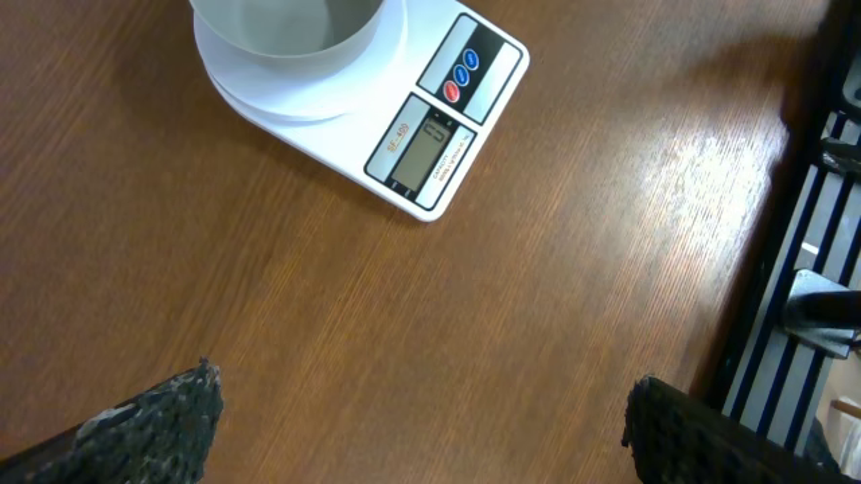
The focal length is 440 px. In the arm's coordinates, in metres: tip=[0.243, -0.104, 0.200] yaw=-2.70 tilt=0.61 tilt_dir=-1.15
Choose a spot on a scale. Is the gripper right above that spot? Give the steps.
Scale: pixel (393, 118)
Spot straight below the gripper: (424, 339)
Error right in the picture ≈ -0.024 m
Error up in the picture ≈ 0.151 m
Picture right, in the arm's axes = (cos(yaw), sin(yaw)) = (cos(-2.70), sin(-2.70)) = (-0.904, -0.427)
Picture up, in the arm's axes = (-sin(yaw), cos(yaw)) = (0.427, -0.904)
Move = error right × picture right + error up × picture up = -0.024 × (-0.904, -0.427) + 0.151 × (0.427, -0.904) = (0.086, -0.126) m
Target = tip + move = (0.243, -0.104) + (0.086, -0.126) = (0.329, -0.230) m
Length of the move = √(0.086² + (-0.126)²) = 0.153 m
Lined up (within 0.02 m)? 0.153 ≥ 0.02, so no
